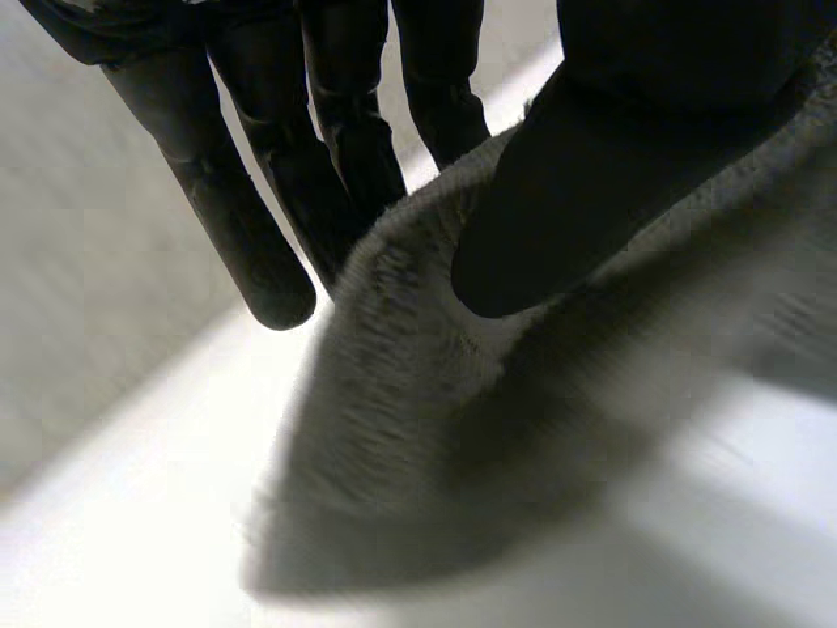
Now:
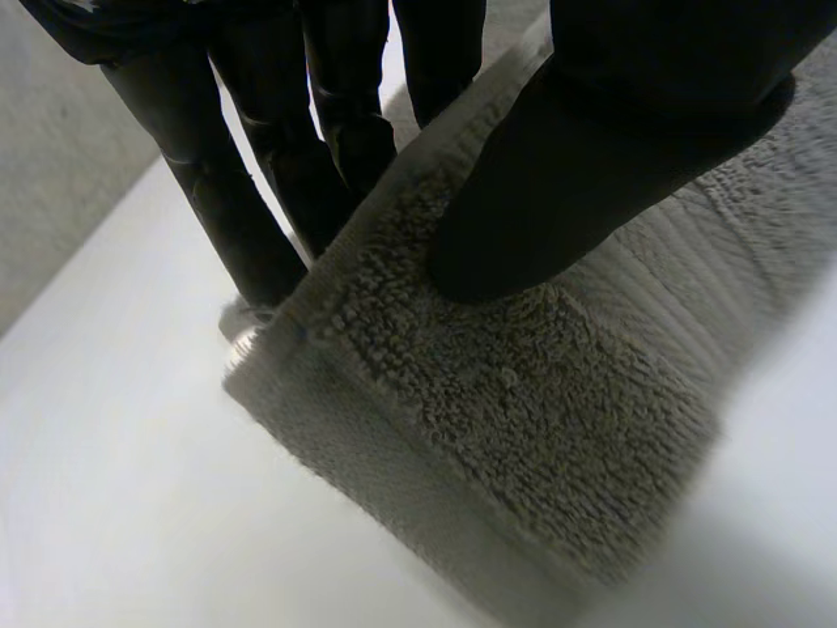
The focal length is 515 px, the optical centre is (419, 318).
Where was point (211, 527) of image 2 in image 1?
out of view
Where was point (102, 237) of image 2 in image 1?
[169, 387]
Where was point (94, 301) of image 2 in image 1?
[122, 475]
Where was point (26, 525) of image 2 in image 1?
out of view
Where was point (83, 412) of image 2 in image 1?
out of view
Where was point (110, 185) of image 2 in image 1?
[195, 329]
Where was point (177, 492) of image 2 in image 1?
out of view
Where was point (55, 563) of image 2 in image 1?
out of view
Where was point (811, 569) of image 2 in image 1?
out of view
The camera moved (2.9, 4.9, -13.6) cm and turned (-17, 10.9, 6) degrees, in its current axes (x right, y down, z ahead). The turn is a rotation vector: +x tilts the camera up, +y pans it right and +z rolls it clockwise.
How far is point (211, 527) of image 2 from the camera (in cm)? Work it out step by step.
Same point in image 1: out of view, so can't triangulate
Depth by eye ~ 26.1 cm
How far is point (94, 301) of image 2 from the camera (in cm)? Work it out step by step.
Same point in image 1: (122, 475)
Lens distortion: small
Without the rotation = (122, 475) rotated by (17, -10.9, -6) degrees = (9, 365)
Shift in x = 9 - 94 = -85 px
Pixels from centre = 9 - 419 = -410 px
Depth = (focal length * move right - pixels from centre * move ahead) / shift = (515 * 2.9 - (-410) * (-13.6)) / (-85) = (1493.5 - 5576) / (-85) = -4082.5 / (-85) = 48.0 cm
